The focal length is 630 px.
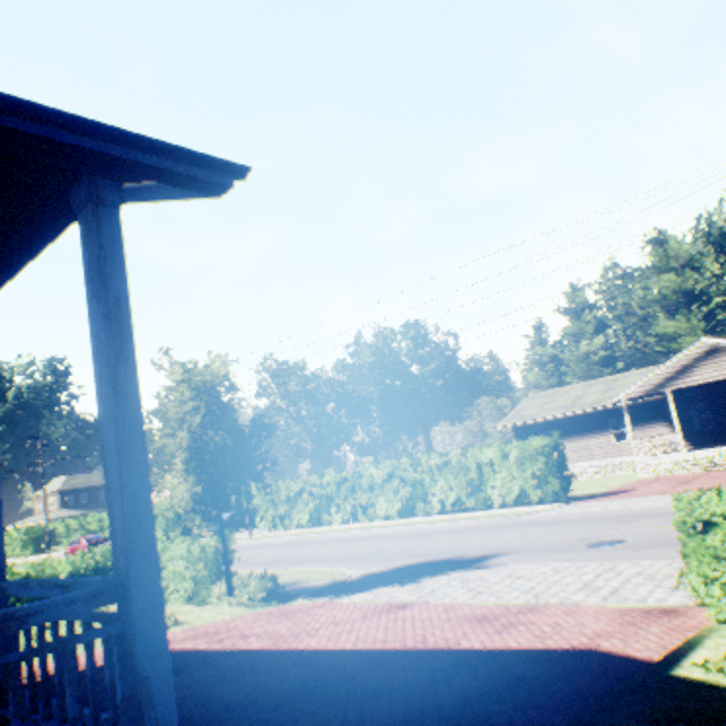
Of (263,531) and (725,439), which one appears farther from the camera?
(263,531)

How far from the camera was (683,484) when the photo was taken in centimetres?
2780

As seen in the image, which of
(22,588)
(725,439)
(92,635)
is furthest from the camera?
(725,439)

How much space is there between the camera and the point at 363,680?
7719 mm

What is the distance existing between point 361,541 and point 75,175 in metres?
25.3

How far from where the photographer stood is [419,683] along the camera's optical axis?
7.27 m

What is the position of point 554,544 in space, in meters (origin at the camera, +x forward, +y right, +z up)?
(17.67, 5.41, -5.17)

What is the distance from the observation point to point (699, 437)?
37.4m

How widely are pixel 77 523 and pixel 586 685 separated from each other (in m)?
63.4

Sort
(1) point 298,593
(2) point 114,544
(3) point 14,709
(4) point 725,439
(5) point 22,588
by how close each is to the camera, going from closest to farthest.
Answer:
(3) point 14,709 → (2) point 114,544 → (5) point 22,588 → (1) point 298,593 → (4) point 725,439

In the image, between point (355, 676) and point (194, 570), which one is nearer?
point (355, 676)

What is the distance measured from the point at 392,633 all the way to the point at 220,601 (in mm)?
7848

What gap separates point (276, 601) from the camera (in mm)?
15693

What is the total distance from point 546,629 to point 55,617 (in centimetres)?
807

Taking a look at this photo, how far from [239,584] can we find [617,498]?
17653 millimetres

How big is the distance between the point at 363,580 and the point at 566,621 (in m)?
8.16

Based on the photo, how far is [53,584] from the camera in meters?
4.26

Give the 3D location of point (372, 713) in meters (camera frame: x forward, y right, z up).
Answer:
(6.39, 0.10, -3.60)

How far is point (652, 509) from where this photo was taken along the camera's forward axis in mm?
21322

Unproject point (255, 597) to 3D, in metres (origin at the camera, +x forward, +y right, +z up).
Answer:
(15.82, -2.74, -5.96)

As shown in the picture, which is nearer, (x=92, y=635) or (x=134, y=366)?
(x=92, y=635)

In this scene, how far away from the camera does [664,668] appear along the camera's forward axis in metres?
7.30

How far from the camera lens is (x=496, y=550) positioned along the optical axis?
18339 mm
